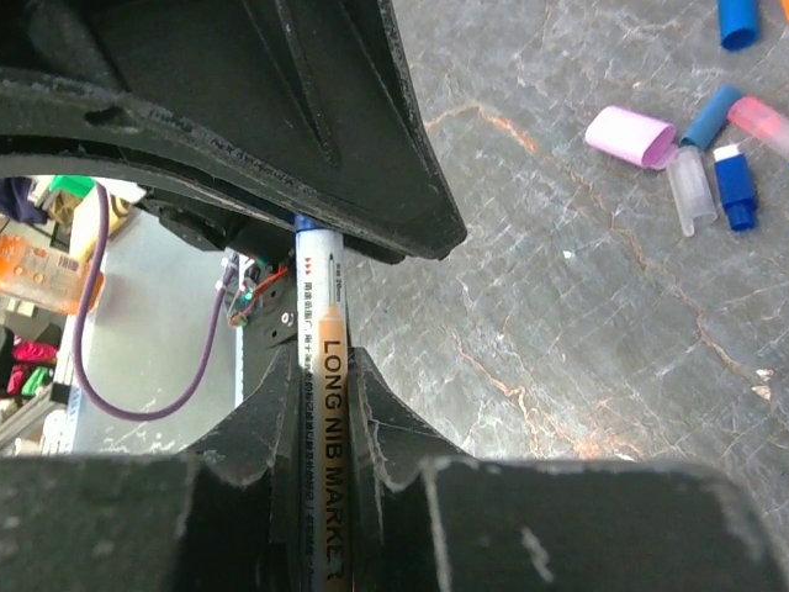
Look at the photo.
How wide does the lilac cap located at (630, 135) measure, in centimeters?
Around 2.5 centimeters across.

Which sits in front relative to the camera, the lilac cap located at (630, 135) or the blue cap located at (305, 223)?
The blue cap is closer to the camera.

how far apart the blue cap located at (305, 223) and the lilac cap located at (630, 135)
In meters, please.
It's about 0.229 meters.

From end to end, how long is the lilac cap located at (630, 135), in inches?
Estimated 1.7 inches.

